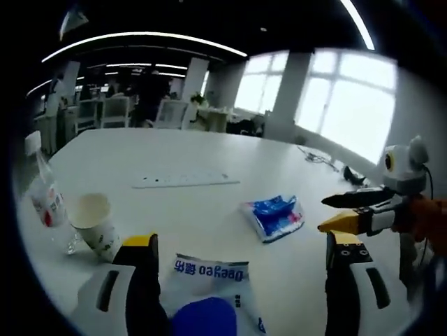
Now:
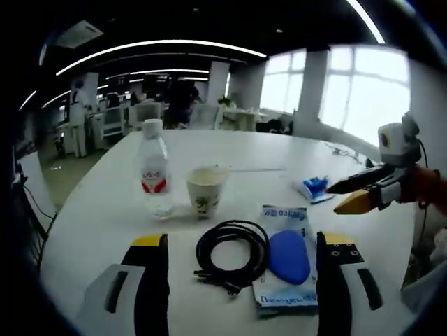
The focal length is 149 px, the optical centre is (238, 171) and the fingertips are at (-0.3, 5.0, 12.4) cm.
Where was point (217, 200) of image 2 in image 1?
[106, 244]
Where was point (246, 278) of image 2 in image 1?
out of view
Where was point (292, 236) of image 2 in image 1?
[217, 308]
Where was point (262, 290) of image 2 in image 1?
out of view
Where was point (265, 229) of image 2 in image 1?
[173, 295]
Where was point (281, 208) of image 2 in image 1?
[204, 263]
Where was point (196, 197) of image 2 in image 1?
[82, 237]
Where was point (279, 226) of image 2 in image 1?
[198, 290]
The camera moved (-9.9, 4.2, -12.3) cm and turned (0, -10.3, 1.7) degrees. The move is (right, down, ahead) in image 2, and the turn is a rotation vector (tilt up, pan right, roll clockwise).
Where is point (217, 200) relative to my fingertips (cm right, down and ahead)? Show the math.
In image 1: (106, 244)
Lens distortion: too large to triangulate
Depth ≈ 26.3 cm
Right of the camera = (x − centre x) × depth / focal length = (217 − 238) × 26.3 / 149 = -3.7 cm
Down from the camera = (y − centre y) × depth / focal length = (200 − 171) × 26.3 / 149 = 5.1 cm
Offset = (right, down, depth) − fingertips = (-3.7, 5.1, 26.3) − (-0.3, 5.0, 12.4) = (-3.4, 0.1, 13.9) cm
Would closing now pinch that exact spot? no
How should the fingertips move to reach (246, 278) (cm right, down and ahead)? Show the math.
In image 1: out of view, so can't triangulate
Depth ≈ 15.9 cm
Right of the camera ≈ 1.0 cm
Down from the camera ≈ 14.2 cm
Offset = (right, down, depth) − fingertips = (1.0, 14.2, 15.9) − (-0.3, 5.0, 12.4) = (1.3, 9.2, 3.5) cm
Would closing now pinch that exact spot? no
